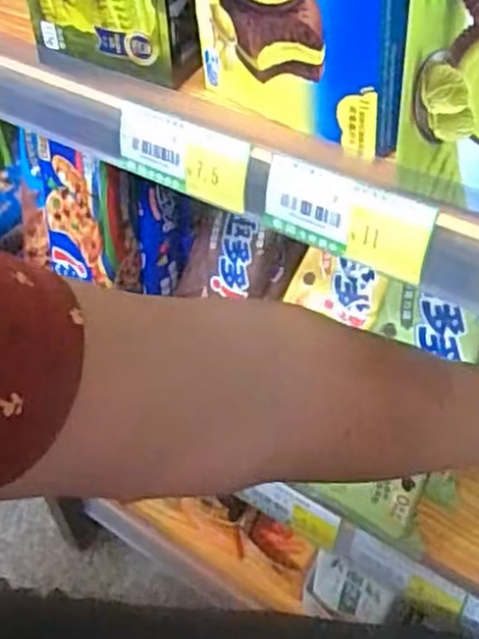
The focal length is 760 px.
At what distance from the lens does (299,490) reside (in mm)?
564

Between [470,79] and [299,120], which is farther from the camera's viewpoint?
[299,120]

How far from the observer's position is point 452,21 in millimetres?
250

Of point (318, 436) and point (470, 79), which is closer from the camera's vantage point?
point (470, 79)

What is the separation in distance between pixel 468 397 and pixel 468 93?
195 millimetres

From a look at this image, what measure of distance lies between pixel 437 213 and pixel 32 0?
237 mm

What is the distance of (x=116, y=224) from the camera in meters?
0.535

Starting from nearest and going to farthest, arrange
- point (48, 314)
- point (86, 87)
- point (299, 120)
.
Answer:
1. point (48, 314)
2. point (299, 120)
3. point (86, 87)

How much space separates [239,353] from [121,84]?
0.153m

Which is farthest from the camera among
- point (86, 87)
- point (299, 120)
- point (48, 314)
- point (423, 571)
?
point (423, 571)

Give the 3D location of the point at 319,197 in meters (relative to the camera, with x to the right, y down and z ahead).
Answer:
(0.036, -0.055, 0.338)

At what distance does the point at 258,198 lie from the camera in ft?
1.180

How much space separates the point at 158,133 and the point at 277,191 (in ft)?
0.237

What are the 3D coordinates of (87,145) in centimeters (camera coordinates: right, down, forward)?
(-8.3, -9.5, 40.7)

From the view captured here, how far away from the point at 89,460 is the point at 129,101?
0.183 m

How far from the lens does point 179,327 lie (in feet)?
1.076

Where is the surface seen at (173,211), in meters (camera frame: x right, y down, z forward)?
(-0.050, -0.081, 0.562)

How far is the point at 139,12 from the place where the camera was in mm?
353

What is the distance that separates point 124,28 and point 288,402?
0.198 m

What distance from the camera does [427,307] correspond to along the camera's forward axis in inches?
19.77

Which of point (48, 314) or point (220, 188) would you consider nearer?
point (48, 314)

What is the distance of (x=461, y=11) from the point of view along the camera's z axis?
245 millimetres

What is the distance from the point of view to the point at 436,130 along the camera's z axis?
0.935ft
